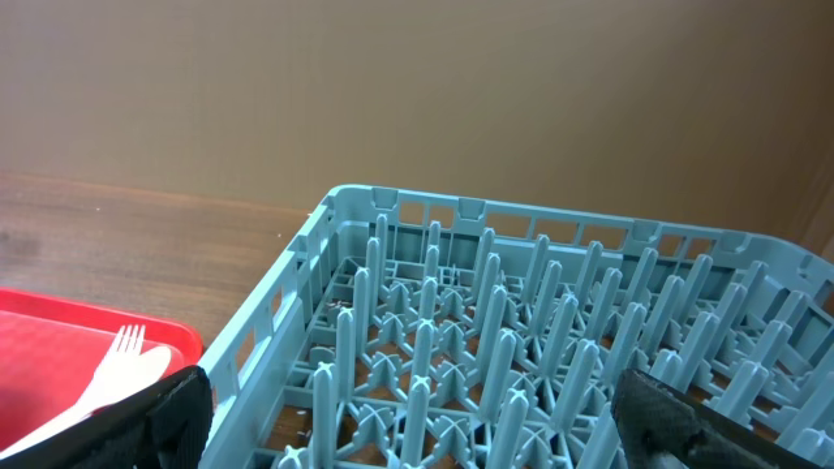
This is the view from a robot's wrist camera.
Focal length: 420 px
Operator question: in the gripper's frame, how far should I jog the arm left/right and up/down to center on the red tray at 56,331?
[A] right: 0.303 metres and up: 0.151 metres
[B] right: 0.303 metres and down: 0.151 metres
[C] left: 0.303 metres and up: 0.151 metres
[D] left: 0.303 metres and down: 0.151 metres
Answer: [D] left: 0.303 metres and down: 0.151 metres
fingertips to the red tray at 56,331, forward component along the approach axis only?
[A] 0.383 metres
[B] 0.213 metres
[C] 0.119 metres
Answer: [B] 0.213 metres
